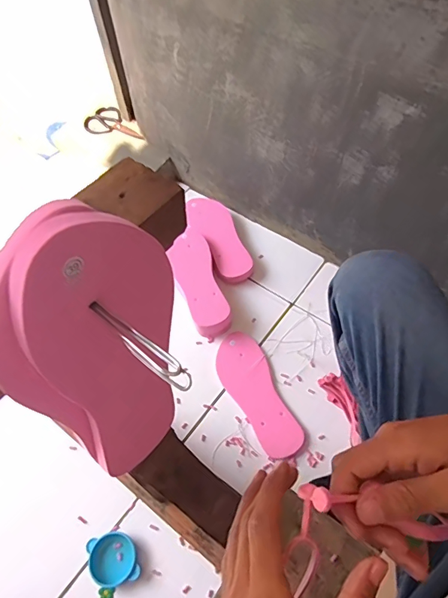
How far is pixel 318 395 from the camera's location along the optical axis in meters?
0.769

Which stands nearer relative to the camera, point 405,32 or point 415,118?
point 405,32

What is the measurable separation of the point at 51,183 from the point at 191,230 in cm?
45.1

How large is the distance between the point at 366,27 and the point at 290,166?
0.931 ft

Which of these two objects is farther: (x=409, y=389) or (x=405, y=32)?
(x=405, y=32)

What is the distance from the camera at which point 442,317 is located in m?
0.424

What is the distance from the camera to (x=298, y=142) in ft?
2.513

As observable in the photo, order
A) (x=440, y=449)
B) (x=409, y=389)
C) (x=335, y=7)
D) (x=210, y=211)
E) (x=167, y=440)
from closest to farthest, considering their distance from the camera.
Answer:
(x=440, y=449) < (x=409, y=389) < (x=167, y=440) < (x=335, y=7) < (x=210, y=211)

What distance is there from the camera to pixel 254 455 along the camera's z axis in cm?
72.7

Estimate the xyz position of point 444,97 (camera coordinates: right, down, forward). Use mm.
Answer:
(285, -260, 555)

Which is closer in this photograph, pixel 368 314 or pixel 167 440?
pixel 368 314

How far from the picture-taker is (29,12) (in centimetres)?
176.2

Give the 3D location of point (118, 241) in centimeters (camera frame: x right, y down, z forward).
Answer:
(-5.4, -2.9, 22.0)

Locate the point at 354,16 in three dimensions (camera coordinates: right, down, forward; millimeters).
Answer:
(169, -367, 559)

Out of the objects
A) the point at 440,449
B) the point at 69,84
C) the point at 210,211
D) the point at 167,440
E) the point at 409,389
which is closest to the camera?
the point at 440,449

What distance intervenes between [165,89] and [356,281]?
65.9 centimetres

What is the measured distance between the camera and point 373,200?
0.745m

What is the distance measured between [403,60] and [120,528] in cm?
78.7

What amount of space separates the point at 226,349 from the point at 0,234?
66.2 centimetres

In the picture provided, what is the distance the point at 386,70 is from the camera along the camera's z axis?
580mm

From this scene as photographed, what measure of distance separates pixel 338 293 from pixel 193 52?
574mm

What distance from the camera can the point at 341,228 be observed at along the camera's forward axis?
2.763ft

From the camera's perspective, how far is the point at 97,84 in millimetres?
1446
